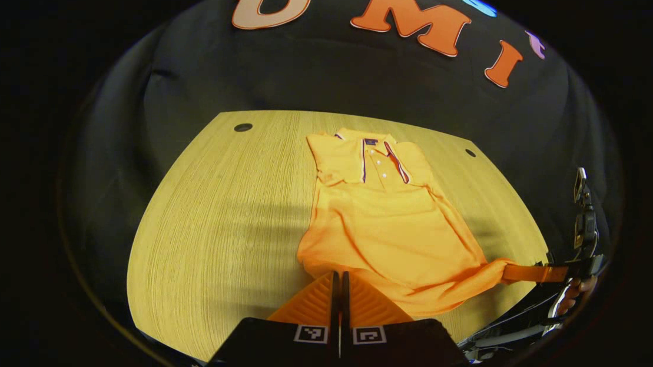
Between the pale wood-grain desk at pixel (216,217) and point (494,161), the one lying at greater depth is point (494,161).
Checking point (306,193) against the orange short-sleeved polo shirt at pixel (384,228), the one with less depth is the orange short-sleeved polo shirt at pixel (384,228).
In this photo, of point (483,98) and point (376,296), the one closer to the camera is point (376,296).
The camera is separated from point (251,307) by 0.18 m.
